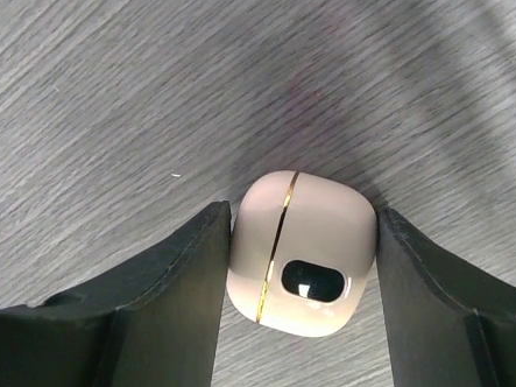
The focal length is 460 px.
Question: 7 cm: is the cream charging case wider than that? Return a boolean.
Answer: False

Question: Can you tell how far the cream charging case is from the camera in cm? Just the number.
Answer: 13.1

